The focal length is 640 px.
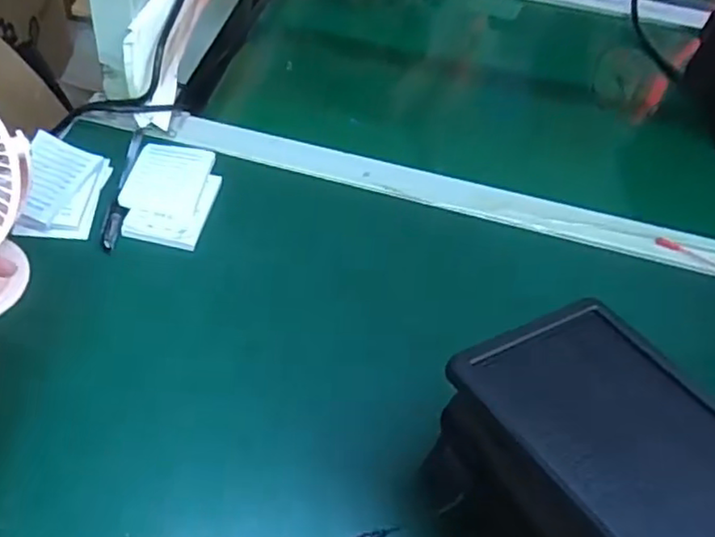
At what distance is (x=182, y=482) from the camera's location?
1.332 ft

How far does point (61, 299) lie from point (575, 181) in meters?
0.681

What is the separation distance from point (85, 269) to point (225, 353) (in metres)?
0.138

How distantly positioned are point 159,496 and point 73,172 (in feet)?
0.980

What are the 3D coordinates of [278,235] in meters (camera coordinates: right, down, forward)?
(-0.075, -0.029, 0.585)

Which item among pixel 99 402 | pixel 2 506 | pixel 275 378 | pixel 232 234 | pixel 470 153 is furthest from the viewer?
pixel 470 153

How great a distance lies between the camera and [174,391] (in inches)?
17.47

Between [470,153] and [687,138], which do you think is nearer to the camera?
[687,138]

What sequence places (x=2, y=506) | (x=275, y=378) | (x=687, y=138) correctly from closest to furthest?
(x=2, y=506), (x=275, y=378), (x=687, y=138)

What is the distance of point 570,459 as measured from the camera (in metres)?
0.317

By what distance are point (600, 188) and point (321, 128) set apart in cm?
39.1

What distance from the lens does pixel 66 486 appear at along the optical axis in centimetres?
37.7

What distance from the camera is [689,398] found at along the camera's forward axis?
0.364 metres

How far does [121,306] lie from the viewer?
1.577 ft

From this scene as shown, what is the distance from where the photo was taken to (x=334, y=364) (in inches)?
19.74

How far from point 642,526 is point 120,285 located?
386 mm

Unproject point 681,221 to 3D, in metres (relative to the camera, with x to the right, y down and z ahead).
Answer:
(0.373, -0.051, 0.823)

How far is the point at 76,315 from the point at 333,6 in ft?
1.996

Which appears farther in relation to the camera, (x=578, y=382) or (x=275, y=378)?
(x=275, y=378)

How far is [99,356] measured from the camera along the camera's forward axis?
0.442m

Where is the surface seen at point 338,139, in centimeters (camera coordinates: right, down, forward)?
(-3.5, -19.3, 99.9)

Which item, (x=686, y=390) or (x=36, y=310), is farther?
(x=36, y=310)

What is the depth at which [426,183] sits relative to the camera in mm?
625
